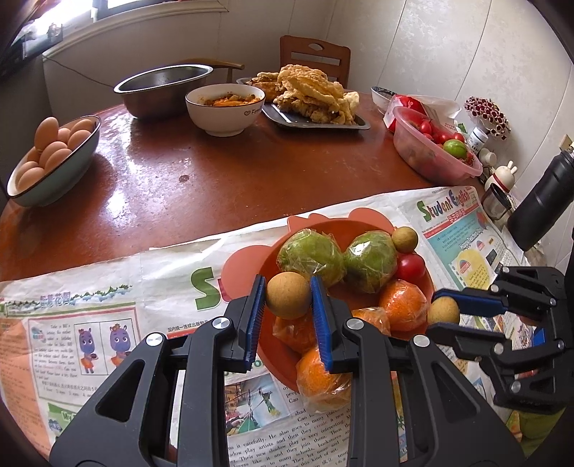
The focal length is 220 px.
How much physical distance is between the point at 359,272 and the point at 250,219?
0.110 meters

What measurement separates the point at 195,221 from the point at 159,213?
4.1cm

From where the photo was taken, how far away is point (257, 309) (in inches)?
3.61

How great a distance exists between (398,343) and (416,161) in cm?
34.2

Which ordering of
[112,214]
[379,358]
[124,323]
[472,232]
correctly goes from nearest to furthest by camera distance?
[379,358] < [124,323] < [112,214] < [472,232]

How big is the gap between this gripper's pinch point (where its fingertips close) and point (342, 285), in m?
0.062

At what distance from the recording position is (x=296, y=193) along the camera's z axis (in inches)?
9.41

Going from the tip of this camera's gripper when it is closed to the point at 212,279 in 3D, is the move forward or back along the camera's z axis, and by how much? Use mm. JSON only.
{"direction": "forward", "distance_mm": 26}

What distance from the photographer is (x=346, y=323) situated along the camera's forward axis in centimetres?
8.0

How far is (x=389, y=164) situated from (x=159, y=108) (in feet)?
1.272

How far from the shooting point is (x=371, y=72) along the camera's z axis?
85.2 cm

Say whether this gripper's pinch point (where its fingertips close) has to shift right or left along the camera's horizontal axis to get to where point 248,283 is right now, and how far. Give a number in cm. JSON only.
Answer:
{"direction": "left", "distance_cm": 2.4}

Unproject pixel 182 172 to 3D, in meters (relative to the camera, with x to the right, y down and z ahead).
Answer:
(-0.121, -0.066, 0.230)

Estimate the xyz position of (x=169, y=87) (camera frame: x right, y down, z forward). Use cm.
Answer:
(-17.5, -21.2, 24.4)

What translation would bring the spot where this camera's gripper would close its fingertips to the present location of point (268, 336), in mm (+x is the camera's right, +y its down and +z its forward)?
(-11, 29, -7)

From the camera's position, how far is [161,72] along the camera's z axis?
1.047ft

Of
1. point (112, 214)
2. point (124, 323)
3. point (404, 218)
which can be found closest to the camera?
point (124, 323)

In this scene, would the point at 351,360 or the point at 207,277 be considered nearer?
the point at 351,360

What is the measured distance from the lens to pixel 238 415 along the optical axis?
0.336 feet

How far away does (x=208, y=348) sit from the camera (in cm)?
6.4

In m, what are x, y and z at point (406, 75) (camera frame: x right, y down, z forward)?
(0.541, -0.699, 0.710)

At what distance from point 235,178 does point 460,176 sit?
360mm

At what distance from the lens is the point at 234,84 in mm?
299

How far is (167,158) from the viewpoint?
24.3cm

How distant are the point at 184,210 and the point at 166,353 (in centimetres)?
16.0

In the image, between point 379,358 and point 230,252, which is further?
point 230,252

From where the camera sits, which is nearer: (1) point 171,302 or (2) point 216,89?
(1) point 171,302
